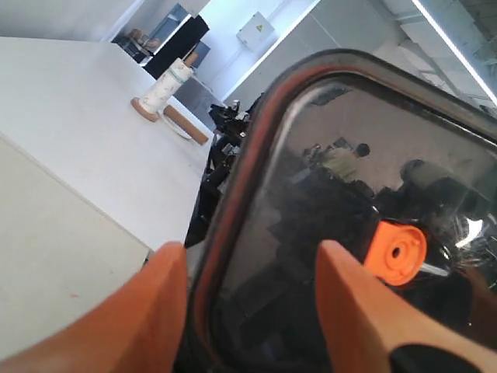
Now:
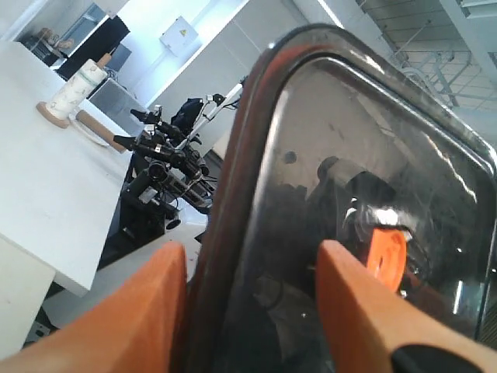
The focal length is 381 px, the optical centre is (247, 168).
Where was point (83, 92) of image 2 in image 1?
[171, 89]
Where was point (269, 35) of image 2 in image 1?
[345, 27]
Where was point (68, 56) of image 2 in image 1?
[154, 54]
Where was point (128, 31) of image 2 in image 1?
[208, 29]
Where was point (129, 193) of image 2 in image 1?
[209, 183]
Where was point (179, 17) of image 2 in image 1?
[257, 13]
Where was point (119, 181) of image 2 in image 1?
[199, 171]
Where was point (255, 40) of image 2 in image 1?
[332, 32]
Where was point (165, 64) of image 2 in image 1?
[241, 60]
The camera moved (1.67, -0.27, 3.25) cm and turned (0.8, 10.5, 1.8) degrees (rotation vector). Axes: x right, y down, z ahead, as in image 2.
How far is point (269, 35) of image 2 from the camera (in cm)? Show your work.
Match in image 1: (345, 27)
Lens distortion: small
With the camera's turn undone = (345, 27) rotated by (-0.8, -10.5, -1.8) degrees = (269, 35)
Parallax in x = 269 - 269 = 0 px, too small to triangulate
Depth ≈ 567.7 cm
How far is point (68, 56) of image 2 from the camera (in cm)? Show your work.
Match in image 1: (154, 54)
Lens distortion: small
With the camera's turn undone = (154, 54) rotated by (-0.8, -10.5, -1.8) degrees = (72, 57)
Parallax in x = 72 - 68 = 4 px, too small to triangulate
Depth ≈ 419.3 cm
